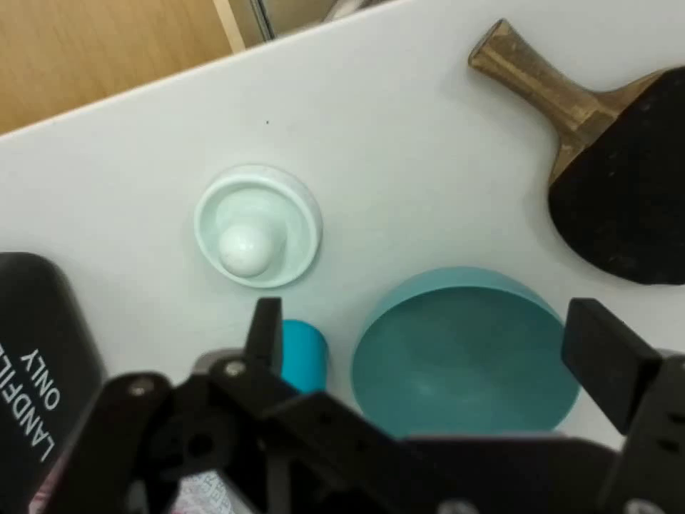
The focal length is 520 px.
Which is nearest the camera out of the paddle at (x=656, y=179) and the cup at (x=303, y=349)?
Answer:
The paddle
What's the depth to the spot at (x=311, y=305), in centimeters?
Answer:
46.5 centimetres
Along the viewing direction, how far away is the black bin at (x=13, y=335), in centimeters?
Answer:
40.6 centimetres
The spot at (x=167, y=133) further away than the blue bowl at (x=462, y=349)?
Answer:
Nope
